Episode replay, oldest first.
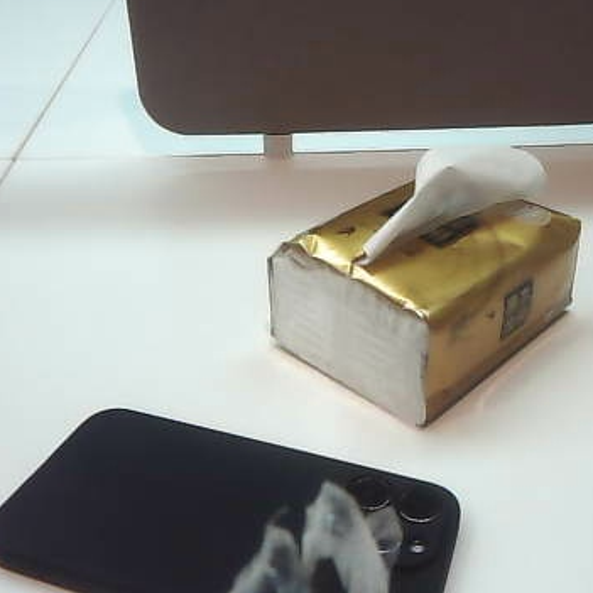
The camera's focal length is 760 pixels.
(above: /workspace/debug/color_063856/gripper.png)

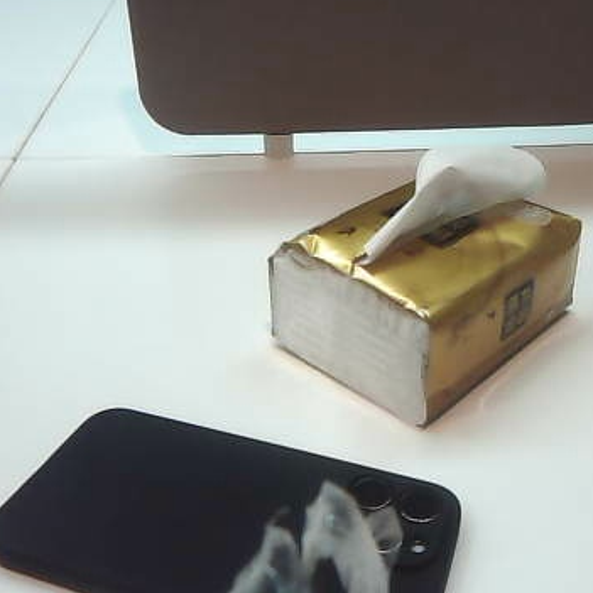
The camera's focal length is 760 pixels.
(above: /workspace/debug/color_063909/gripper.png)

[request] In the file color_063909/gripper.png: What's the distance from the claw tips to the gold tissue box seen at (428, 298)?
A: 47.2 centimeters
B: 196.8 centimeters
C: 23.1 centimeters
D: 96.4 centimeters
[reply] C
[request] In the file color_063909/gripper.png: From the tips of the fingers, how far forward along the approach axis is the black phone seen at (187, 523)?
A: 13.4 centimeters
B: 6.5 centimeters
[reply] A
